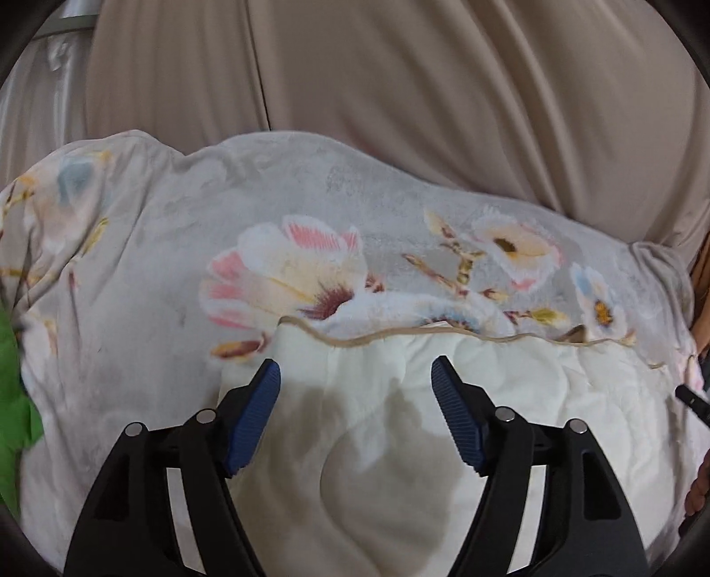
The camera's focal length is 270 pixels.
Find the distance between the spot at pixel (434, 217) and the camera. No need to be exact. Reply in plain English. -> Estimated at 39 cm.
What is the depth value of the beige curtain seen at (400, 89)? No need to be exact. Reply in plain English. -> It's roughly 31 cm from the lens.
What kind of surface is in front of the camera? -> It is a soft surface draped with a grey floral fabric, with a beige fabric-covered piece behind it.
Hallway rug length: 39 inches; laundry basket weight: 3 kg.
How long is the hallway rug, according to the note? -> 39 inches
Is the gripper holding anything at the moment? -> No, its jaws are open with nothing gripped between them.
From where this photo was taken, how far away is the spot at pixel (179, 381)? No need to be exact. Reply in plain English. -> 17 cm, roughly.
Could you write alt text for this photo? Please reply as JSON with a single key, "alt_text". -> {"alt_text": "Two open black gripper fingers with blue pads in front of a quilted cream cloth with a brown edge, lying on a grey floral fabric."}
